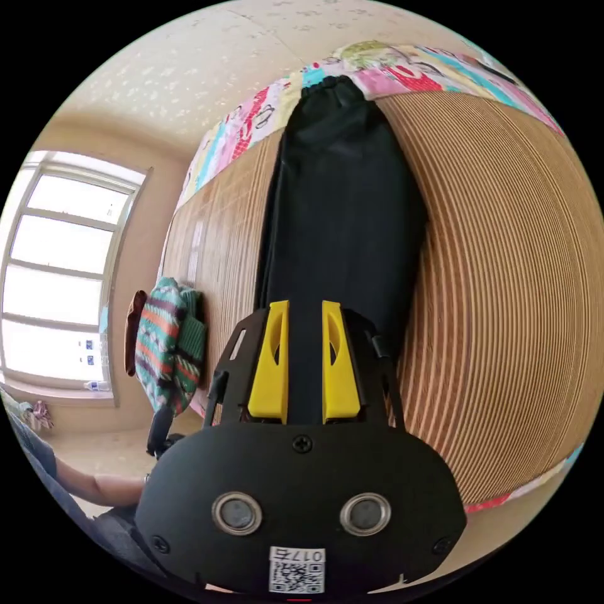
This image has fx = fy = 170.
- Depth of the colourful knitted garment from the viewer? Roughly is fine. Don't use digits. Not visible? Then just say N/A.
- Thirty-seven centimetres.
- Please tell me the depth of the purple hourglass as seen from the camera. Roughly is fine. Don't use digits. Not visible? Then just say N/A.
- N/A
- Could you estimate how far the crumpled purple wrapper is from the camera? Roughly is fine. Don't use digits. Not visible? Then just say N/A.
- N/A
